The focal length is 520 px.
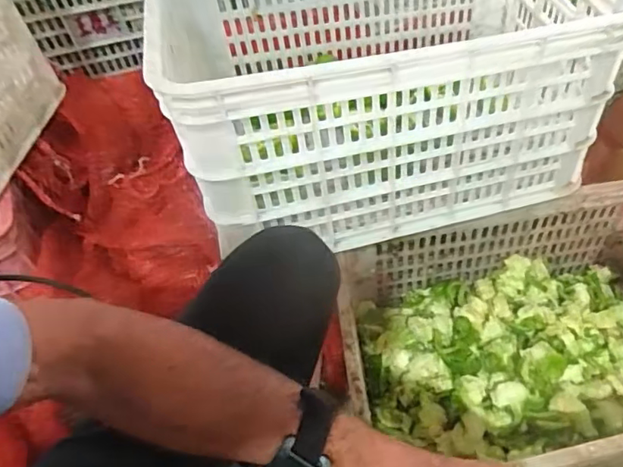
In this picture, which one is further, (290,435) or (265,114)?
(265,114)

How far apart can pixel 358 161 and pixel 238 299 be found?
0.710ft

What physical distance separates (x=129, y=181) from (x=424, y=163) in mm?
547

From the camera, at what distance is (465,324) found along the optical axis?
0.744 m

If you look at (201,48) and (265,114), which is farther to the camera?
(201,48)

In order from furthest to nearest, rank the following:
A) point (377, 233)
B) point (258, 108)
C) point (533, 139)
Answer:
point (377, 233) → point (533, 139) → point (258, 108)

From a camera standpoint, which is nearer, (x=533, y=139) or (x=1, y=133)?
(x=533, y=139)

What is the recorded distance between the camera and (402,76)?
0.503 metres

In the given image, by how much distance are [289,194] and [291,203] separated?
14 mm

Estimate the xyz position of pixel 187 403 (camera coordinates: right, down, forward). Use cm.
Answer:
(-7.7, 11.1, 38.0)

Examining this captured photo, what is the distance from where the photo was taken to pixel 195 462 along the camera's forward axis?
1.378 feet

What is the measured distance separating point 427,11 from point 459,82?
32.7 centimetres

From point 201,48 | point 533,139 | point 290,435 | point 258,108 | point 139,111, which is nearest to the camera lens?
point 290,435

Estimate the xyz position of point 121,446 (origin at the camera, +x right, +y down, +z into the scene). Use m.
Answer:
(-0.134, 0.155, 0.435)

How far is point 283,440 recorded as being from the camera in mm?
367

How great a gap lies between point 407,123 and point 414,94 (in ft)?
0.132

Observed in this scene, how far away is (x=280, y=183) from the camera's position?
593mm

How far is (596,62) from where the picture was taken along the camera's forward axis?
1.767ft

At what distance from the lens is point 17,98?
86.3 cm

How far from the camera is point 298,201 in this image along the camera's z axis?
2.030 feet

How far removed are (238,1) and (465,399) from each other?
2.050 ft

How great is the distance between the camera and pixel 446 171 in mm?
629

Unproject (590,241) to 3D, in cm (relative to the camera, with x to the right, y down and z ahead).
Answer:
(45.8, 1.4, 79.0)
